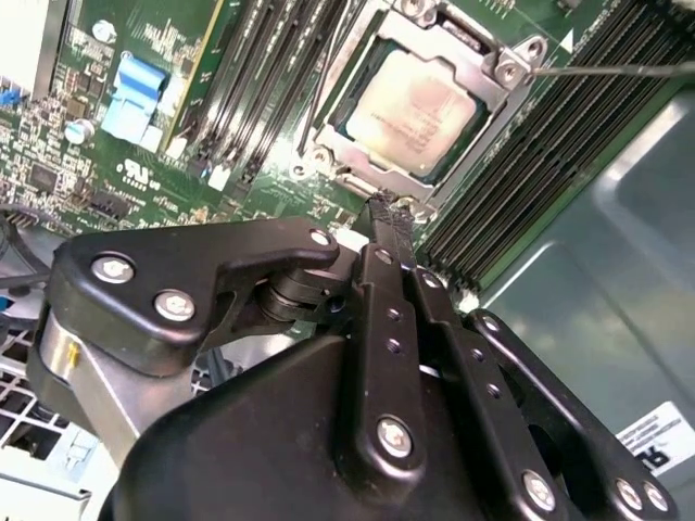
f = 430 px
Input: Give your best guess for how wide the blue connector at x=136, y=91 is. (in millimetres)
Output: Just about 18 mm.
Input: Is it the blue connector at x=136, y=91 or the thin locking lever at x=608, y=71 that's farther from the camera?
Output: The blue connector is further.
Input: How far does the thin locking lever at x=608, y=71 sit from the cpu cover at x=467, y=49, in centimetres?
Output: ~5.2 cm
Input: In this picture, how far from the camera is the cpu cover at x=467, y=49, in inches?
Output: 6.5 in from the camera.
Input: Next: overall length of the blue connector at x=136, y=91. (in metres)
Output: Roughly 0.033 m.
